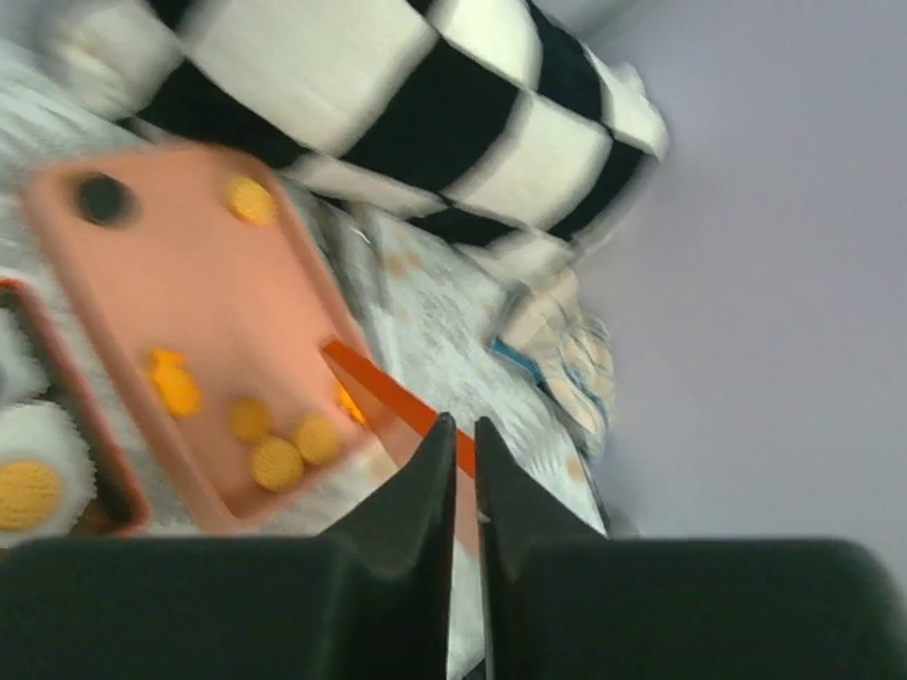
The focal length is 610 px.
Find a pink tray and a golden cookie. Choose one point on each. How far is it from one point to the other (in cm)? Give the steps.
Pink tray: at (209, 286), depth ≈ 56.9 cm
Golden cookie: at (20, 488), depth ≈ 41.8 cm
Difference across the image ≈ 16.8 cm
Depth difference = 56.9 − 41.8 = 15.1 cm
Distance = √(difference across the image² + depth difference²) = √(16.8² + 15.1²) = 22.6 cm
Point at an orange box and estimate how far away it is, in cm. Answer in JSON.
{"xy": [116, 513], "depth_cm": 44.5}
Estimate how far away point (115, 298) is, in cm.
50.3
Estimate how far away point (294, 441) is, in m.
0.578
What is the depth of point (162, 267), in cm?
54.1
